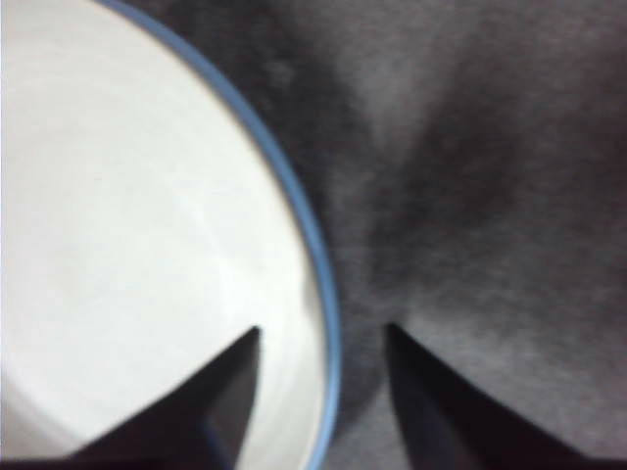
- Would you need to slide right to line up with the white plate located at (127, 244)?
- No
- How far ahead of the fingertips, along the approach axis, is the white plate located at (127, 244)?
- Roughly 3.8 centimeters.
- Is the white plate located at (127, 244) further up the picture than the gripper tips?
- Yes.
